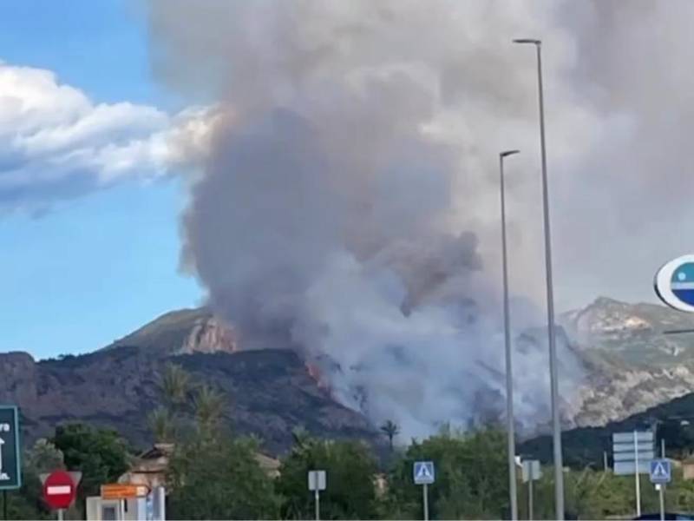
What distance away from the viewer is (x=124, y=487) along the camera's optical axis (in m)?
53.9

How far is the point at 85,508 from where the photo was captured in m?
78.7

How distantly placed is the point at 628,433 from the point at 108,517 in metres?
18.0

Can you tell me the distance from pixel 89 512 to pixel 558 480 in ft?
93.9

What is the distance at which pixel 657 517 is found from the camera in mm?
49844

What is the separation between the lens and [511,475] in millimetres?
50188

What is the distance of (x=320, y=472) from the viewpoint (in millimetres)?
51875

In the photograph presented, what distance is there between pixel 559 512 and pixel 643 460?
42.4 feet

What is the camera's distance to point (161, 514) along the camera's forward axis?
180 feet

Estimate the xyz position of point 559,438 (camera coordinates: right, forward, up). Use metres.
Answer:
(4.75, 38.62, -3.97)

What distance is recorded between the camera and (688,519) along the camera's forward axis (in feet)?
159

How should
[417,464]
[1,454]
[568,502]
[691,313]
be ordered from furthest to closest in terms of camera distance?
[568,502]
[417,464]
[1,454]
[691,313]

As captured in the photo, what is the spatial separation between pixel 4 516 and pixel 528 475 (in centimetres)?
1426

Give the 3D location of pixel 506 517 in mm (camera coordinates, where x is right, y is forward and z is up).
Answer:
(7137, 77688, -11493)

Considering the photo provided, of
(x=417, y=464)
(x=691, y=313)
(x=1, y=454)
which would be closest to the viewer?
(x=691, y=313)

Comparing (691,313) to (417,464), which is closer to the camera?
(691,313)

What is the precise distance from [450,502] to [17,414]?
49.8 metres

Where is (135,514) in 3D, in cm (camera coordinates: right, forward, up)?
(-656, 5381, -788)

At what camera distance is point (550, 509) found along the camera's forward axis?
74188 millimetres

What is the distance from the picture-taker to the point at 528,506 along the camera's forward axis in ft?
219

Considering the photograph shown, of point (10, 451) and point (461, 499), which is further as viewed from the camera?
point (461, 499)

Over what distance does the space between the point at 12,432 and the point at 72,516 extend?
1930 inches

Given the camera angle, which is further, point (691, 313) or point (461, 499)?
point (461, 499)
